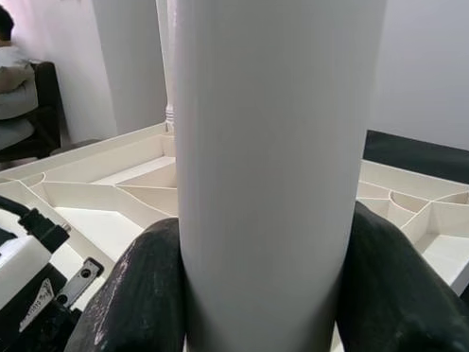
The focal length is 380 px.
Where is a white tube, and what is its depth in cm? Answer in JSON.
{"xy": [277, 44], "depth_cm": 5.5}
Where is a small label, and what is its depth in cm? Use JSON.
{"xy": [46, 293], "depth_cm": 17.6}
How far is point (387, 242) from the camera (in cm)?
6.7
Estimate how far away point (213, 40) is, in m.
0.057
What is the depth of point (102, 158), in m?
0.611
